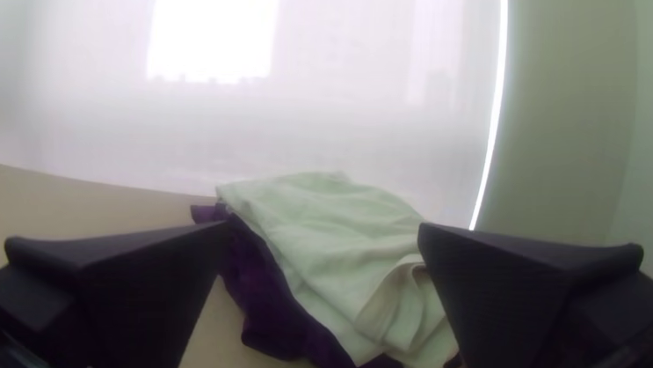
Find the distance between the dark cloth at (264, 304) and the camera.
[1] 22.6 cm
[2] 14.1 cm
[1]
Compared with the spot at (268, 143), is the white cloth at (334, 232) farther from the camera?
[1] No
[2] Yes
[1]
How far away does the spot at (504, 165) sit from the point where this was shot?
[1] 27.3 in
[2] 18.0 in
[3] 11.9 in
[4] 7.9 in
[1]
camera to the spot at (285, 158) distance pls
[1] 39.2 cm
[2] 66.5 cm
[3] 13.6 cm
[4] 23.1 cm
[2]
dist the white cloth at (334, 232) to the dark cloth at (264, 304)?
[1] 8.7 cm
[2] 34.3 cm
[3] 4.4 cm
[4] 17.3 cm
[1]
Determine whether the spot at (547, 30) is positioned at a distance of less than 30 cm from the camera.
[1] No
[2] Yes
[1]
